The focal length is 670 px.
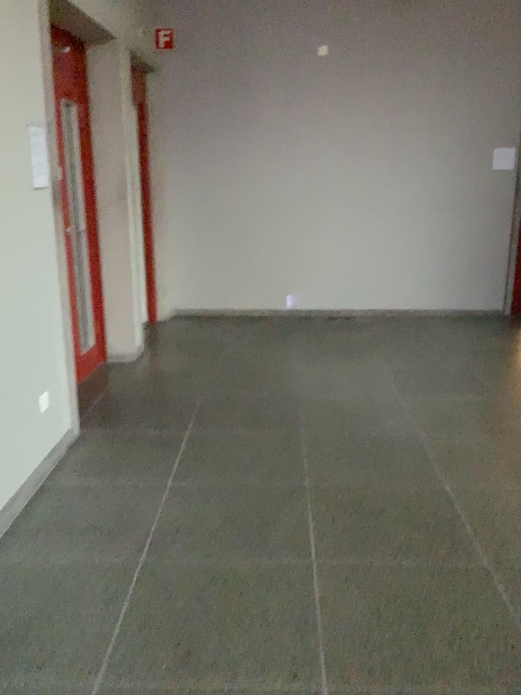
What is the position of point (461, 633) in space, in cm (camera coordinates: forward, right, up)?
(226, 68, -97)

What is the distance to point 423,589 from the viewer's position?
8.21 feet

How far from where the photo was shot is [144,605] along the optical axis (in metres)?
2.41

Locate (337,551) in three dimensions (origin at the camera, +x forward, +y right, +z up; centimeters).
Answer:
(276, 32, -84)

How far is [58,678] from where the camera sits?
2072mm

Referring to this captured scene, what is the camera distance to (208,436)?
3.95 m

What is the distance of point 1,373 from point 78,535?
77 cm

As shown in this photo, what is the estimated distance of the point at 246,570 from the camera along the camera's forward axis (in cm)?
262

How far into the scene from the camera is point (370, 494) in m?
3.25

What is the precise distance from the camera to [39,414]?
337 cm

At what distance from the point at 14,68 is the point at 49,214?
0.74 m

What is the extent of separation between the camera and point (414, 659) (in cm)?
215

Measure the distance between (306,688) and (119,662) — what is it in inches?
23.4

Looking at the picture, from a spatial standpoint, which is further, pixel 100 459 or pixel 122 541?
pixel 100 459

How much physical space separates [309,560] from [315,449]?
113 cm

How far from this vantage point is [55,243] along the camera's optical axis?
3.67m

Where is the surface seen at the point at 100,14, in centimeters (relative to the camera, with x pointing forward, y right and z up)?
(447, -106, 221)

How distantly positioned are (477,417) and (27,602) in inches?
115

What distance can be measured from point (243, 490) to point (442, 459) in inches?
45.0
